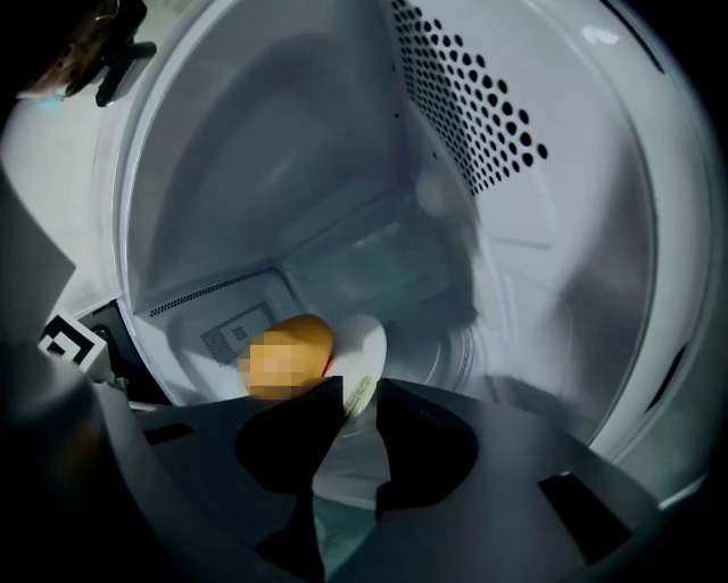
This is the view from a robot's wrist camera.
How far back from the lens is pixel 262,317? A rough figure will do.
30 cm
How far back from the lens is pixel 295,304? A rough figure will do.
36 cm
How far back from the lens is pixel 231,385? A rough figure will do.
20 cm
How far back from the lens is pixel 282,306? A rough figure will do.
35 cm
